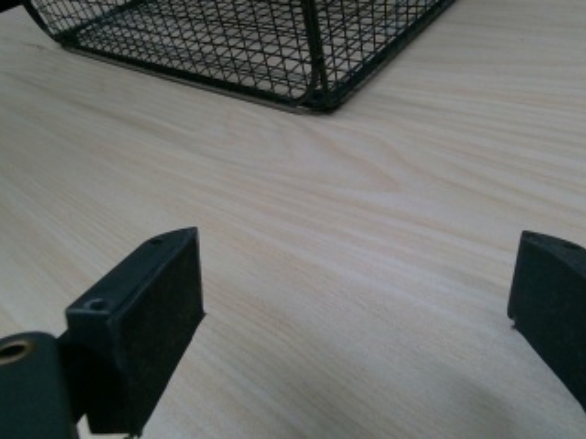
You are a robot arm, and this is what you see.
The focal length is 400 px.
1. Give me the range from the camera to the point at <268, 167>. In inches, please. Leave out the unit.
7.9
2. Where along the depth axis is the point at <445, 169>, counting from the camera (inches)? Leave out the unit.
6.8
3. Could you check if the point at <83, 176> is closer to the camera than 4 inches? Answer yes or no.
no
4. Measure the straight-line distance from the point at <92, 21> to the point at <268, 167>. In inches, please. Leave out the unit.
13.2
